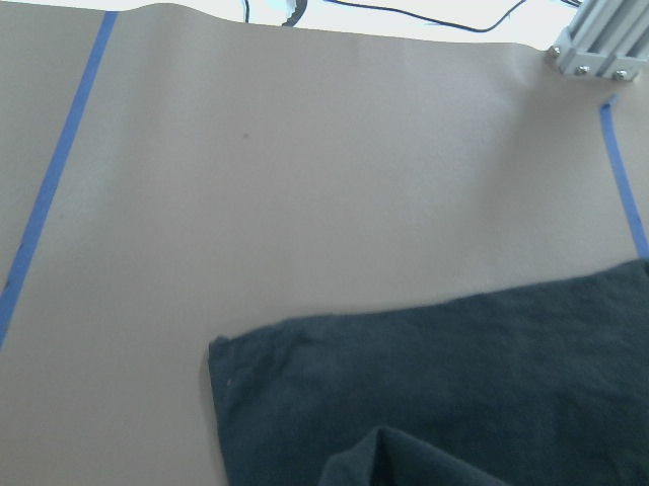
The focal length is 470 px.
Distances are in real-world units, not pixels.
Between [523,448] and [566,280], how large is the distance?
10.8cm

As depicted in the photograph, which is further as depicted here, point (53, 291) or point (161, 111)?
point (161, 111)

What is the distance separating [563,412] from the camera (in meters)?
0.260

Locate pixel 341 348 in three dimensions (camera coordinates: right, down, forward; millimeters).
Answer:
(9, 58, 266)

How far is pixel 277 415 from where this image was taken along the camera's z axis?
0.805 feet

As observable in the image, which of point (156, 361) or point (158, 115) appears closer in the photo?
point (156, 361)

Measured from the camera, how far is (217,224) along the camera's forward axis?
30.1cm

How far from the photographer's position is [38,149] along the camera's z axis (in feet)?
1.033

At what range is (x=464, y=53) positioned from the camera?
0.391 metres

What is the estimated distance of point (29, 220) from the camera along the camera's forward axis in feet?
0.956

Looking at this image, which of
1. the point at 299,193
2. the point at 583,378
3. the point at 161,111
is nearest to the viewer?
the point at 583,378

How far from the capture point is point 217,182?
1.035 ft

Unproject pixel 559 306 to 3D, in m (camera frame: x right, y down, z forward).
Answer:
(0.143, 0.037, 0.287)

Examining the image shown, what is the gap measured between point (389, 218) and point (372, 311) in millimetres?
67

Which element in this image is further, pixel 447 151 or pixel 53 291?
pixel 447 151

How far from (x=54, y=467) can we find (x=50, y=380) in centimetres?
4.4

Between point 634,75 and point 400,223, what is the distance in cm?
24.8

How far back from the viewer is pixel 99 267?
0.923 feet

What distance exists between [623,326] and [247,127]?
0.909ft

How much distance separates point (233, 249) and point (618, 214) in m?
0.267

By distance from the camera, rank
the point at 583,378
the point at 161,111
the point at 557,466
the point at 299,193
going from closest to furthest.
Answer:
the point at 557,466 → the point at 583,378 → the point at 299,193 → the point at 161,111

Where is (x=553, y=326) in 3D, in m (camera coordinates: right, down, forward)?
(0.136, 0.048, 0.282)

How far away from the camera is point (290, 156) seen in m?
0.330
